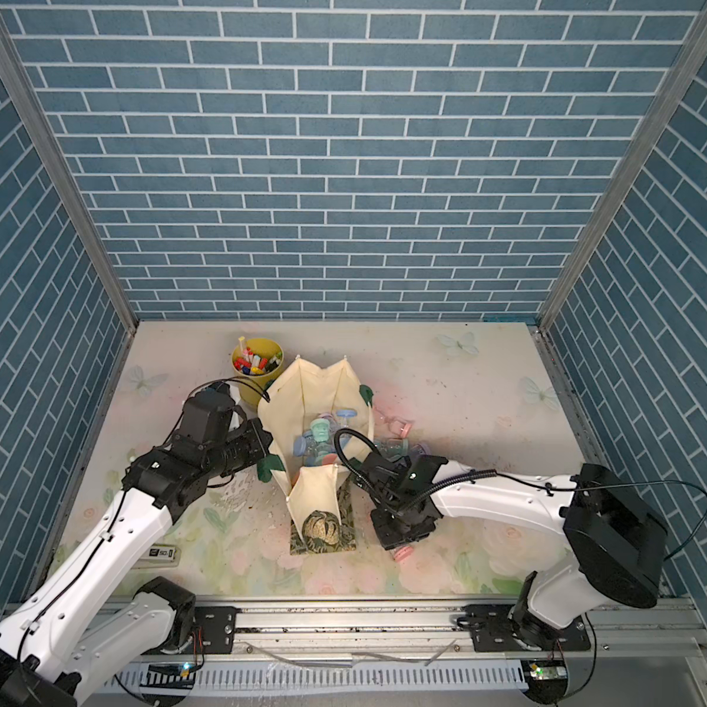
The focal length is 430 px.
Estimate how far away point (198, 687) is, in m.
0.706
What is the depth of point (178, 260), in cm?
111.2
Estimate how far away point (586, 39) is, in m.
0.754
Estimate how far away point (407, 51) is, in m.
0.764
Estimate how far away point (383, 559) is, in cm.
83.3
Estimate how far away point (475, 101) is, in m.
0.828
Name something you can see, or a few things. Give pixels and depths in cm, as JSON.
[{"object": "aluminium rail base", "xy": [225, 650], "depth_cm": 73.0}]
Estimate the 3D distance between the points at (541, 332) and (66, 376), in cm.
125.5
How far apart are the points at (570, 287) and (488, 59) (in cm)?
63.5
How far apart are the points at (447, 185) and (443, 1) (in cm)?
32.6
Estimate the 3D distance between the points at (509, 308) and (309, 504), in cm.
83.7
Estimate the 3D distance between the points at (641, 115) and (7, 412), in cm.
132.2
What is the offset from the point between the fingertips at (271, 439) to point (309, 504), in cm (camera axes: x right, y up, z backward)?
6.8, -11.4, 0.8
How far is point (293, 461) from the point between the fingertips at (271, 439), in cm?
16.1
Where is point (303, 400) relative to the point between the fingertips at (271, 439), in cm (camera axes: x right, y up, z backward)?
4.8, 5.2, -19.3
